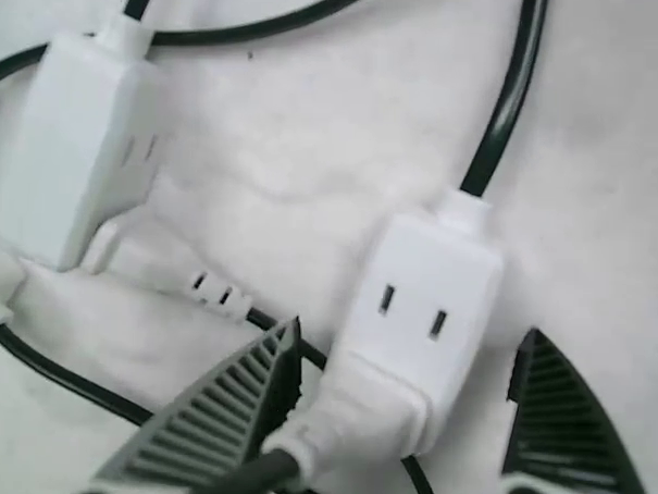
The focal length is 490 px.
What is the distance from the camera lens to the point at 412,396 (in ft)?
0.362

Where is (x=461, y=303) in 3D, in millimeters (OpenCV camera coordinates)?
(30, 12, 111)

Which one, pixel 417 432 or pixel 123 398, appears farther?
pixel 123 398

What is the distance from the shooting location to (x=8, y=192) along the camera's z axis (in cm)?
11.8

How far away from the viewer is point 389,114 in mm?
117

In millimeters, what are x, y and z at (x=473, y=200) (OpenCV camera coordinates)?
(33, -11, 113)

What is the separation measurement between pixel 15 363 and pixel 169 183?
0.083 meters

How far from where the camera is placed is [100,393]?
0.150 metres

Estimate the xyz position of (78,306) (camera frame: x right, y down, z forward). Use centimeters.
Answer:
(-7.6, 1.8, 15.0)

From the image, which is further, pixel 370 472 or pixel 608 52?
pixel 370 472

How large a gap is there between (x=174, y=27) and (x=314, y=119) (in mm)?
42

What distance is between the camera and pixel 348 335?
0.118 meters

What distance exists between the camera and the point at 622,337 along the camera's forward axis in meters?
0.123

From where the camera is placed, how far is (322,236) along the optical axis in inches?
5.11

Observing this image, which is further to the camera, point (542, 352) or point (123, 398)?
point (123, 398)

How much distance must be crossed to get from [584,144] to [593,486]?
7.0cm

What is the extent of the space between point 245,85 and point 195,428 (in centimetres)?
8.0

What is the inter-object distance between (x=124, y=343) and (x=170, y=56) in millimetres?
86

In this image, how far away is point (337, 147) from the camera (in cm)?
12.1

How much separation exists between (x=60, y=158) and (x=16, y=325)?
0.072m

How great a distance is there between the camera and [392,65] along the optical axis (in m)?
0.114
